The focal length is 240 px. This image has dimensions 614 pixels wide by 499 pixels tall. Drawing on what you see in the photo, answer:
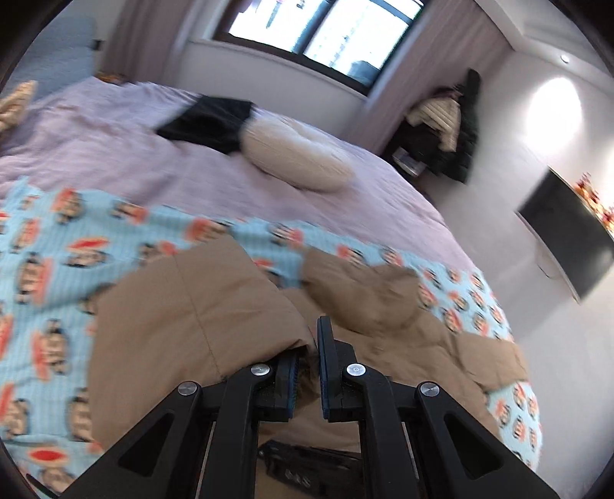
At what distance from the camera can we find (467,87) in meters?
1.165

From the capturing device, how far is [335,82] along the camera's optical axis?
4.464ft

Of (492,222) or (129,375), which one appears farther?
(492,222)

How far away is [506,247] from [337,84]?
164.4cm

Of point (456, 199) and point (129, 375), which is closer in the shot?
point (129, 375)

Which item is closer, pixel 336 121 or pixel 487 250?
pixel 487 250

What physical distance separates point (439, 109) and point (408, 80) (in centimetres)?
31.4

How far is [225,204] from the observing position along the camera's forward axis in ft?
1.463

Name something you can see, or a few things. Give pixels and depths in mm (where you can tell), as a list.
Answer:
- black clothes (207, 123): 584 mm
- monkey blanket (46, 246)
- cream pillow (295, 161): 557 mm
- purple bed cover (192, 184): 438 mm
- sleeve (184, 330): 93 mm

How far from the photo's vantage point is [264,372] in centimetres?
7.1

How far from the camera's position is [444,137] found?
136.2 centimetres

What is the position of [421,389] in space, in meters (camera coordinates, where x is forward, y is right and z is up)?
(0.060, 0.035, -0.039)

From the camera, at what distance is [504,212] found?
118.4cm

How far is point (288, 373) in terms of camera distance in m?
0.074

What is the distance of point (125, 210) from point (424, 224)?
96.2 centimetres

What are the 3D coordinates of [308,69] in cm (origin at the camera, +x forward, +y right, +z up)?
(126.6, -0.4, 135.9)

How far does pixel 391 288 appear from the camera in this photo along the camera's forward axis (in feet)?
1.249

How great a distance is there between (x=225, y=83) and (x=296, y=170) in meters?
1.323
